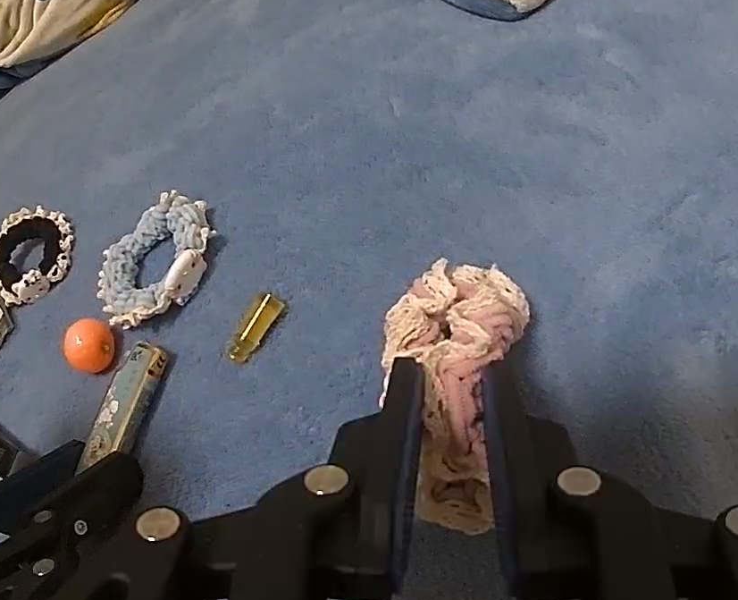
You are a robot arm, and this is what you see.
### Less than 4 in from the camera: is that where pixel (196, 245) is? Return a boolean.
false

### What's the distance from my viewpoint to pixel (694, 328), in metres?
0.139 m

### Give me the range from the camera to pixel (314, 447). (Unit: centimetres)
17.0 cm

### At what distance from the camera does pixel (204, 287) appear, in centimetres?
22.7 cm

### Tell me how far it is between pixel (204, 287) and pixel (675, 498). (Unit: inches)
7.5 in

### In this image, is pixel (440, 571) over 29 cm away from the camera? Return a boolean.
false

